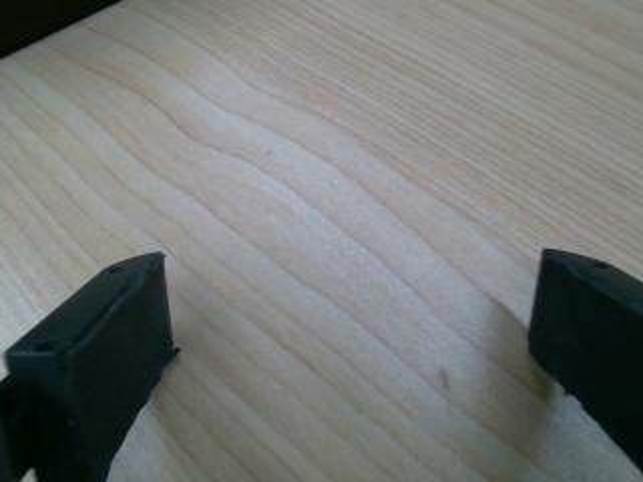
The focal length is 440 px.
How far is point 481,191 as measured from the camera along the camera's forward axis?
121mm

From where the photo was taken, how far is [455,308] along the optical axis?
0.10m

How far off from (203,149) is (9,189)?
0.05 m

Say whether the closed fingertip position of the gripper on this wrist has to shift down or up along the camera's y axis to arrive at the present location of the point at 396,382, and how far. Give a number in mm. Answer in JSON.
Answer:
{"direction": "down", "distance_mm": 24}

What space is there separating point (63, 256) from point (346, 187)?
75mm

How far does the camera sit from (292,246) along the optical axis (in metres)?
0.11

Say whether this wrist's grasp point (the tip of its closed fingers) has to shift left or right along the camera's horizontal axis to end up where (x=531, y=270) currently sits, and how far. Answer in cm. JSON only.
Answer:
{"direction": "right", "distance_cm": 4.6}

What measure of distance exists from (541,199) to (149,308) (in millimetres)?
102

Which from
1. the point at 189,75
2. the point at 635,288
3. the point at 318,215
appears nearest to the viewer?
the point at 635,288

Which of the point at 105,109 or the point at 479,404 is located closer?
the point at 479,404

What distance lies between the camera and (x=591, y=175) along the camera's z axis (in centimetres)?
12.4

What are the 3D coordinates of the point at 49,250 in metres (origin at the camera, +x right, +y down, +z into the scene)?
(-0.070, 0.002, 0.110)

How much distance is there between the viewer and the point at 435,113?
0.13 meters

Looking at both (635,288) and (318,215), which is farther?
(318,215)

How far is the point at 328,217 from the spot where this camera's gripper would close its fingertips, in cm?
1.4

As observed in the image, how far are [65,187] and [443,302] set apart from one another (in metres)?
0.10

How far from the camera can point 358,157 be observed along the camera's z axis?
12.5 centimetres

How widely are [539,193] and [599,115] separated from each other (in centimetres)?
4.0

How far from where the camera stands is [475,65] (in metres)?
0.14

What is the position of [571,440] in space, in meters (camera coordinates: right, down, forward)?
(0.052, 0.041, 0.091)

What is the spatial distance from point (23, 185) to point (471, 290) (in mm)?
123

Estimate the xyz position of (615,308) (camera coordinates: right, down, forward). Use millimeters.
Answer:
(45, 10, 67)

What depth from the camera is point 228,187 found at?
0.12 m

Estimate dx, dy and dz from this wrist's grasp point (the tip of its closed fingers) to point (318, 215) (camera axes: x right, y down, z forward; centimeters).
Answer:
(-0.7, -1.3, 0.3)

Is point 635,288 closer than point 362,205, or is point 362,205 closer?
point 635,288

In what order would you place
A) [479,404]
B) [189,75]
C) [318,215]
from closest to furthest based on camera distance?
1. [479,404]
2. [318,215]
3. [189,75]

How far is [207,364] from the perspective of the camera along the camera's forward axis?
3.81 inches
